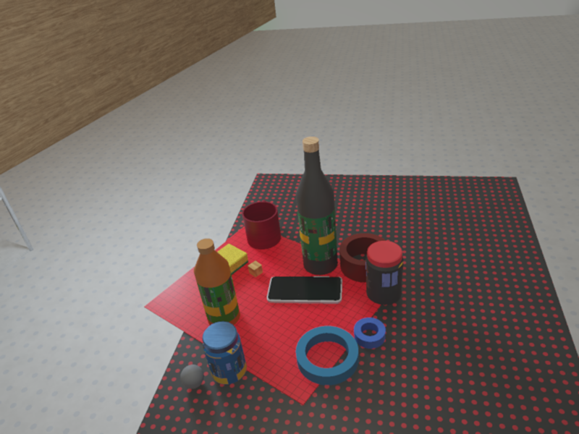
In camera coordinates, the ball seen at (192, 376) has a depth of 81.4 cm.
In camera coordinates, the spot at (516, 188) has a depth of 122.4 cm.
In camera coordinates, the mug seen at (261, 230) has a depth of 108.9 cm.
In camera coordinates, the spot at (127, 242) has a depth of 228.6 cm.
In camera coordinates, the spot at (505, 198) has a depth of 119.4 cm.
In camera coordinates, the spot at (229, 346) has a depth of 78.2 cm.
